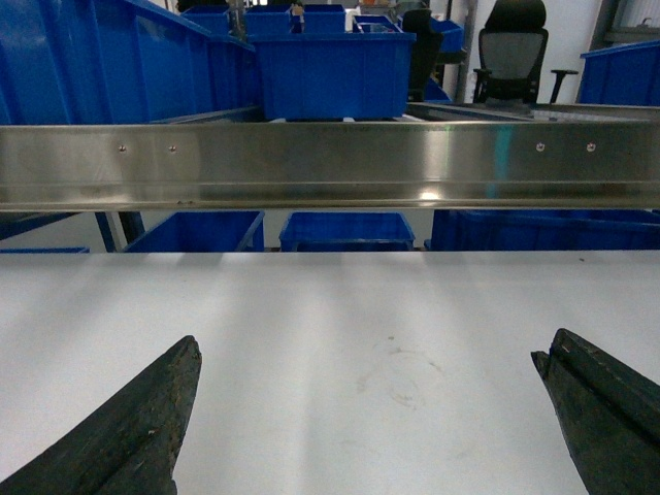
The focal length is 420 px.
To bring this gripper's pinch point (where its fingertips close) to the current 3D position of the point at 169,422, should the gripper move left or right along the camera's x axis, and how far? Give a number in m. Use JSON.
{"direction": "left", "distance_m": 0.043}

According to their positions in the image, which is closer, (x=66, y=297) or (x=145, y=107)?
(x=66, y=297)

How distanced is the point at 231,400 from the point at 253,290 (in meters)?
0.166

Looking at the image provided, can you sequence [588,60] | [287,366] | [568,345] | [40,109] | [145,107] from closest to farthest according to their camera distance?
[568,345]
[287,366]
[40,109]
[145,107]
[588,60]

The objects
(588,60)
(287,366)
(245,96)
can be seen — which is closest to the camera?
(287,366)

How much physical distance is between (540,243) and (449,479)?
0.678 m

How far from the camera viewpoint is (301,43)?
2.881ft

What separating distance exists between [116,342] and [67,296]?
124 millimetres

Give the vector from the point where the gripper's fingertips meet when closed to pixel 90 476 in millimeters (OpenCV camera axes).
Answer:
(-46, 10, -38)

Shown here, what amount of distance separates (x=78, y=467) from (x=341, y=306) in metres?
0.405

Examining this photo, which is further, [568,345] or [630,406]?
[568,345]

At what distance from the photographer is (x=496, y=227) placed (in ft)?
2.747

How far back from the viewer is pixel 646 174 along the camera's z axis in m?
0.478

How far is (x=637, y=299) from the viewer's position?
1.564ft

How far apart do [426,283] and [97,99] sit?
432 millimetres

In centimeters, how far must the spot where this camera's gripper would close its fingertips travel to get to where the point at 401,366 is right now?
29.8

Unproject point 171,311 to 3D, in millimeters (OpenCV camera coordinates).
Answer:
(-185, 61, 459)

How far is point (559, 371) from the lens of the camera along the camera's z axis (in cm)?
10.0

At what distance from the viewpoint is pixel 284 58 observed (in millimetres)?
889

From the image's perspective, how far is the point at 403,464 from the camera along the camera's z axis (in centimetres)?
30.0

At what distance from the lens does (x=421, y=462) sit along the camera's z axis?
30.2cm

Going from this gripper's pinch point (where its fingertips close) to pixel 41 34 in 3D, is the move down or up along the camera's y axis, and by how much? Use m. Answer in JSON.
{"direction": "up", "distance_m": 0.250}

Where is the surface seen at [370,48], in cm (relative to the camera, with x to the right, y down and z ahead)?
(6.4, -44.1, 88.6)

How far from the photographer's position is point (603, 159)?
470 millimetres

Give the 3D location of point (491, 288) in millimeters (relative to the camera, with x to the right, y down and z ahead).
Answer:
(179, 38, 497)

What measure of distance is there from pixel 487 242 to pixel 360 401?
59.1cm

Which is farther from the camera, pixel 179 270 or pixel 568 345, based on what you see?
pixel 179 270
